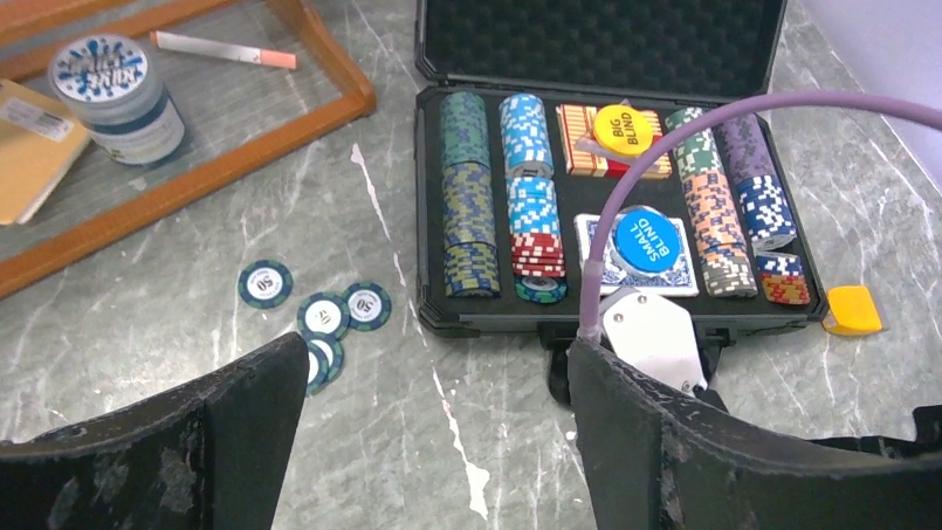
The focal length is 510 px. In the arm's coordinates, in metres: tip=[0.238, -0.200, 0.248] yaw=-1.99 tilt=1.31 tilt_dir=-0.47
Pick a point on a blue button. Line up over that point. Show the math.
Blue button: at (646, 236)
Spot straight below the gripper: (385, 439)
Error right in the picture ≈ 0.178 m
Error up in the picture ≈ 0.142 m
Picture right, in the arm's axes = (cos(yaw), sin(yaw)) = (cos(-1.99), sin(-1.99)) = (-0.407, -0.913)
Picture up, in the arm's axes = (-sin(yaw), cos(yaw)) = (0.913, -0.407)
Move = error right * picture right + error up * picture up = 0.178 * (-0.407, -0.913) + 0.142 * (0.913, -0.407) = (0.057, -0.220) m
Goal = tip + move = (0.238, -0.200) + (0.057, -0.220) = (0.295, -0.420) m
Length of the move = sqrt(0.057^2 + (-0.220)^2) = 0.227 m
Lined up before moving (within 0.02 m)? 0.227 >= 0.02, so no
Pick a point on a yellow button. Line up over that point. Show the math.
Yellow button: at (621, 129)
Spot straight below the gripper: (385, 439)
Error right in the picture ≈ 0.169 m
Error up in the picture ≈ 0.238 m
Picture right, in the arm's axes = (cos(yaw), sin(yaw)) = (cos(-1.99), sin(-1.99)) = (-0.407, -0.913)
Picture up, in the arm's axes = (-sin(yaw), cos(yaw)) = (0.913, -0.407)
Move = error right * picture right + error up * picture up = 0.169 * (-0.407, -0.913) + 0.238 * (0.913, -0.407) = (0.149, -0.251) m
Goal = tip + move = (0.238, -0.200) + (0.149, -0.251) = (0.387, -0.451) m
Length of the move = sqrt(0.149^2 + (-0.251)^2) = 0.292 m
Lined up before moving (within 0.02 m)? 0.292 >= 0.02, so no
